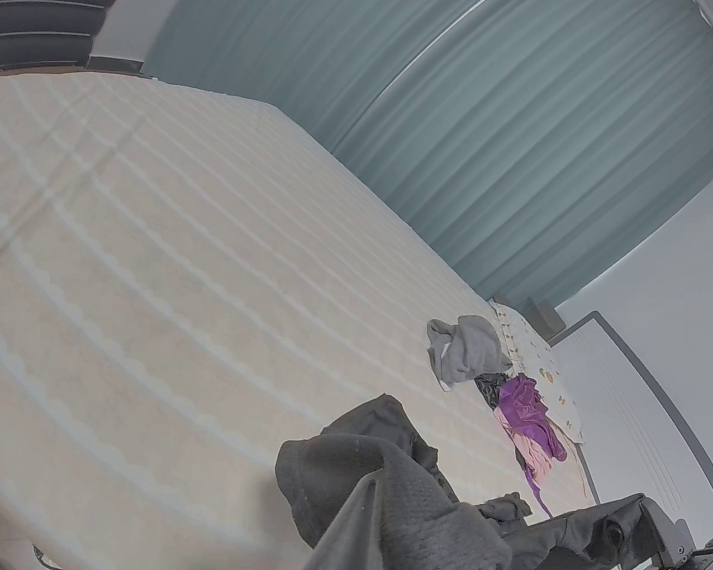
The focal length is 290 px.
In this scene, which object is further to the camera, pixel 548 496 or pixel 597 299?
pixel 597 299

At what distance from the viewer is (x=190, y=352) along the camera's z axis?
28.0cm

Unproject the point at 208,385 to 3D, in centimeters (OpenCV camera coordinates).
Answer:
(-15.2, 9.6, 26.8)

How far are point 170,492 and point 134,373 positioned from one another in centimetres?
11.1

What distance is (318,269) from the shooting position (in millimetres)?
554

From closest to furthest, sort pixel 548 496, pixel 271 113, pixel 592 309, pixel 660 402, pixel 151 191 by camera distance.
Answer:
pixel 151 191, pixel 548 496, pixel 660 402, pixel 271 113, pixel 592 309

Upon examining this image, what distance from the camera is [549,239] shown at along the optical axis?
1514 millimetres

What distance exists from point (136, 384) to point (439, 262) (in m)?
1.240

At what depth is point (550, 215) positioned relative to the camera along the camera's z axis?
1456mm

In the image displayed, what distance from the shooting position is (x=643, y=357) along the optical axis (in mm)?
881

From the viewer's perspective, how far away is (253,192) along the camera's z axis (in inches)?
23.40

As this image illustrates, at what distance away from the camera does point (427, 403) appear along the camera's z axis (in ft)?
1.569

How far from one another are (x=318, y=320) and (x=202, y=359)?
199 mm

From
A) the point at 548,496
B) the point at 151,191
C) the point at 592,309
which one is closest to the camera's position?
the point at 151,191

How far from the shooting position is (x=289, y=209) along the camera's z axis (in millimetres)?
645

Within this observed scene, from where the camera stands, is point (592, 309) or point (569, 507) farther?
point (592, 309)

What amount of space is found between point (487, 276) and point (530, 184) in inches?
24.09

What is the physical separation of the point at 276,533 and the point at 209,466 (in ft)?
0.279

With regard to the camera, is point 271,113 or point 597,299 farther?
point 597,299

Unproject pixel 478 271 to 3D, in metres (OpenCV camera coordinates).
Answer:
(0.749, -0.098, 1.706)

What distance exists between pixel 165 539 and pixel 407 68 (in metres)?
1.841

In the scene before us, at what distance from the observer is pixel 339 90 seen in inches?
58.18

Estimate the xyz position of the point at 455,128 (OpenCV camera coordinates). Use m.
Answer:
(0.502, -0.856, 1.418)
